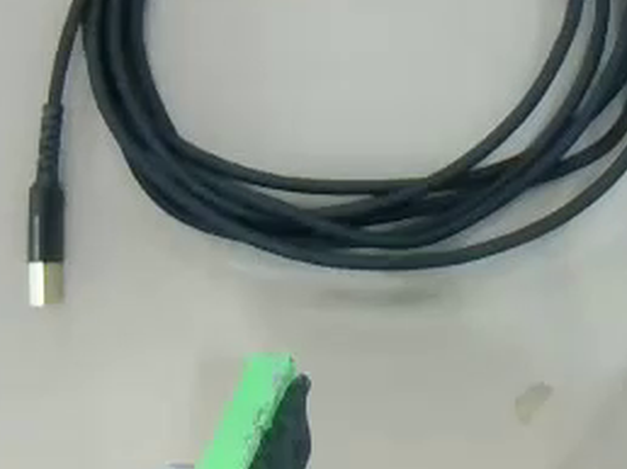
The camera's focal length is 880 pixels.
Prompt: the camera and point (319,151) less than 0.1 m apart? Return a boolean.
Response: false

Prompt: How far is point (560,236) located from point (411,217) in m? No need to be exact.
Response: approximately 0.04 m

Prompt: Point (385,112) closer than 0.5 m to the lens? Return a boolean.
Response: true

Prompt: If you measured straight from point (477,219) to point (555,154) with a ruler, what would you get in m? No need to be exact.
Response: approximately 0.03 m

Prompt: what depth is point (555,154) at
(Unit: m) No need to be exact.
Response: approximately 0.23 m

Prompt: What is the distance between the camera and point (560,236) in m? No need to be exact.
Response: approximately 0.24 m

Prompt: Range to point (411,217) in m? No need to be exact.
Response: approximately 0.24 m

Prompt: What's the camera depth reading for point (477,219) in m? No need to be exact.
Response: approximately 0.24 m

